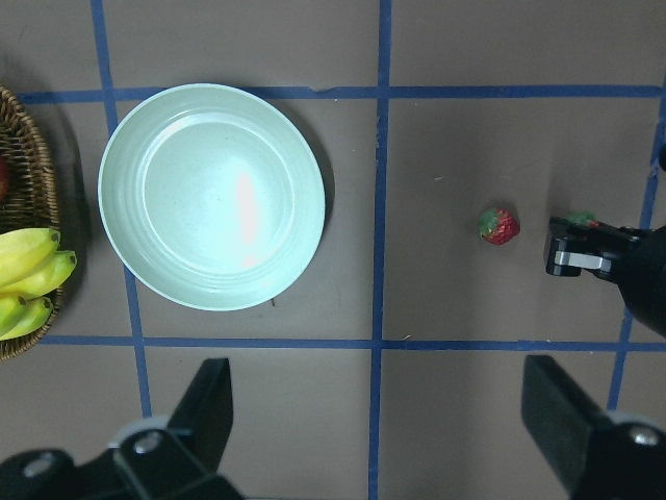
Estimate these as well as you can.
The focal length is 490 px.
the small red strawberry @ [497, 226] sideways distance from gripper: right 12 cm
the small red strawberry @ [497, 226] camera distance: 42 cm
